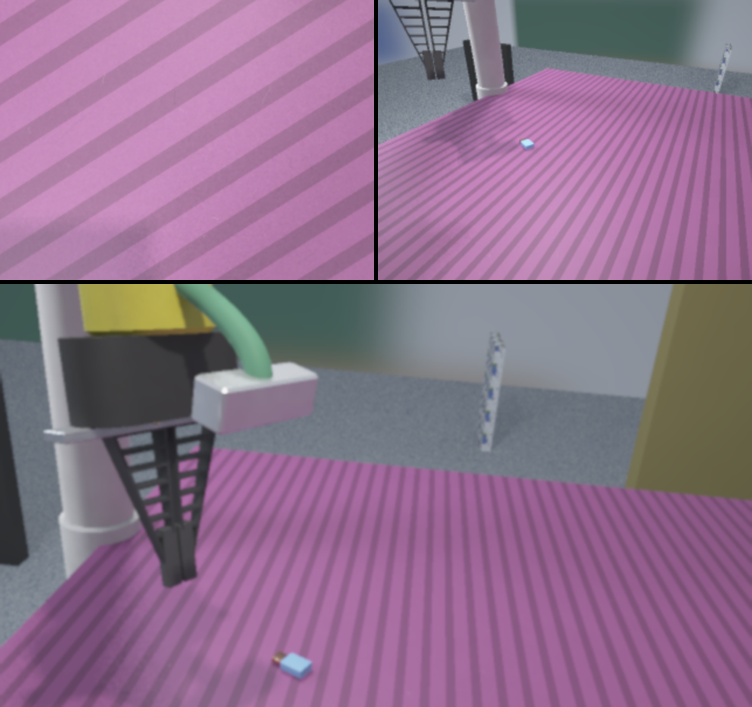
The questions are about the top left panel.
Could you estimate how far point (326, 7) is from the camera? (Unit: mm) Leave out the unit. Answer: 277
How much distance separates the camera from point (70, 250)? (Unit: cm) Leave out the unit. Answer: 28.8
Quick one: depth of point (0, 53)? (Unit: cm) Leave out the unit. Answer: 27.3
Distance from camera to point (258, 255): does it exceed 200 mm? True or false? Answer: true
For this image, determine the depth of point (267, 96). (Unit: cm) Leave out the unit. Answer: 28.2
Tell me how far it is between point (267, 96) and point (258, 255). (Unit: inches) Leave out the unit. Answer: 3.1
